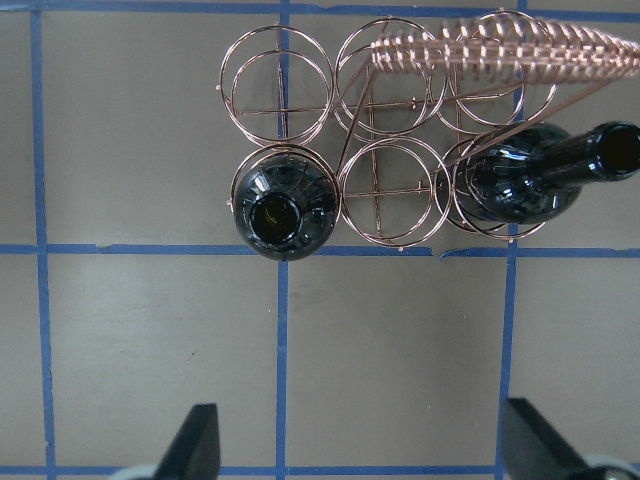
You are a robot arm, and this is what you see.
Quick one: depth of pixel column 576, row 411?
~49.8 cm

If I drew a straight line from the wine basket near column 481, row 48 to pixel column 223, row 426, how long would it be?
~46.1 cm

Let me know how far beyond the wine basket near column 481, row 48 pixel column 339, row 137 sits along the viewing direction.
~32.0 cm

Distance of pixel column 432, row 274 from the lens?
~48.0 cm

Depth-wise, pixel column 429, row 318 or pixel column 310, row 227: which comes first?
Pixel column 310, row 227

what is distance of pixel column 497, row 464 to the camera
~50.2 cm

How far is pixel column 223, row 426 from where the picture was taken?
~49.1 cm

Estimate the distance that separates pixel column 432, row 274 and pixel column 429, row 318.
~4.7 cm

